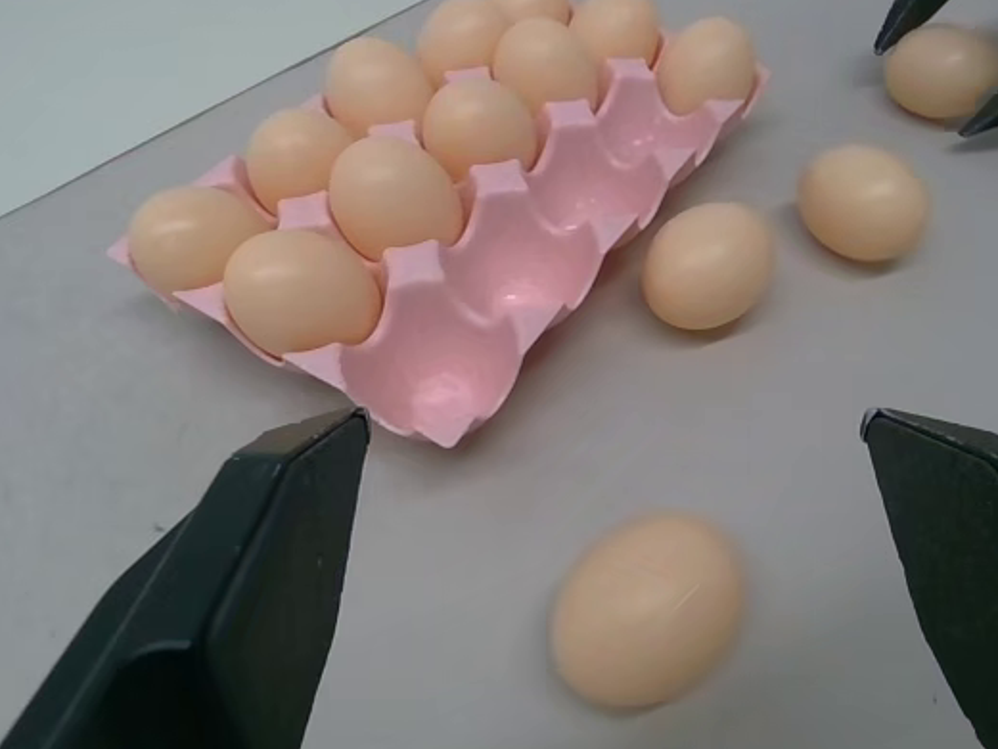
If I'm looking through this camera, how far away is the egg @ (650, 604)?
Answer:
15cm
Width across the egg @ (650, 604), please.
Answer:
5cm
